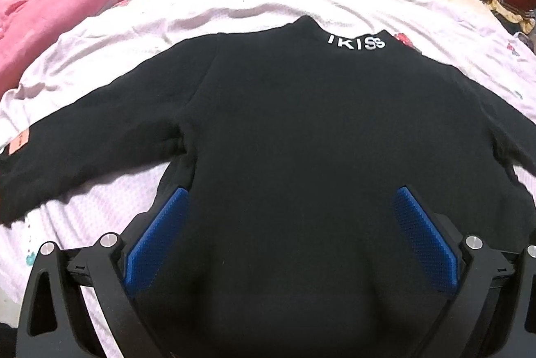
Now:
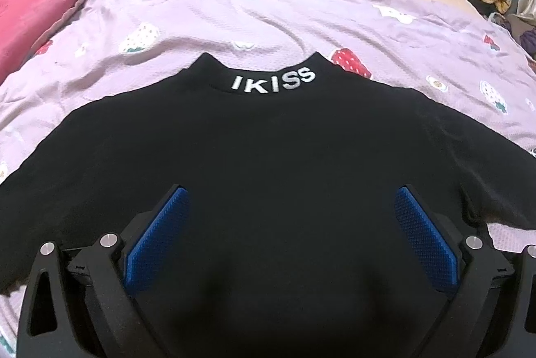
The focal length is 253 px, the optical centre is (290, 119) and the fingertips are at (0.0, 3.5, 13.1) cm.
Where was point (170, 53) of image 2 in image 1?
[270, 14]
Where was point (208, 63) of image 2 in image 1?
[308, 22]
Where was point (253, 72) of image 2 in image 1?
[340, 35]
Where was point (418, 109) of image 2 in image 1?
[455, 77]
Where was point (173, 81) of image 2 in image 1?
[281, 30]
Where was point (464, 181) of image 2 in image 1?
[493, 128]
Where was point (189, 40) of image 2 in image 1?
[285, 7]
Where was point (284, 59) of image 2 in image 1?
[360, 32]
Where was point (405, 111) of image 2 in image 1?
[445, 79]
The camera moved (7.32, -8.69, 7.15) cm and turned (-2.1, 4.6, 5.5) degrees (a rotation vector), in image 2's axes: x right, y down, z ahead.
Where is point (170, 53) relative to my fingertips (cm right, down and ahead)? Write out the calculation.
Same point in image 1: (270, 14)
Lens distortion: too large to triangulate
Depth ≈ 28.2 cm
Right of the camera ≈ -14.9 cm
Down from the camera ≈ -8.1 cm
Offset = (right, down, depth) - fingertips = (-14.9, -8.1, 28.2) - (0.0, 3.5, 13.1) = (-14.9, -11.6, 15.1) cm
Between the fingers? no
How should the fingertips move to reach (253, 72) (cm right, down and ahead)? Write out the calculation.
Same point in image 1: (340, 35)
Lens distortion: too large to triangulate
Depth ≈ 27.0 cm
Right of the camera = (x - centre x) · depth / focal length = (253 - 290) · 27.0 / 253 = -3.9 cm
Down from the camera = (y - centre y) · depth / focal length = (72 - 119) · 27.0 / 253 = -5.0 cm
Offset = (right, down, depth) - fingertips = (-3.9, -5.0, 27.0) - (0.0, 3.5, 13.1) = (-3.9, -8.5, 13.9) cm
Between the fingers? no
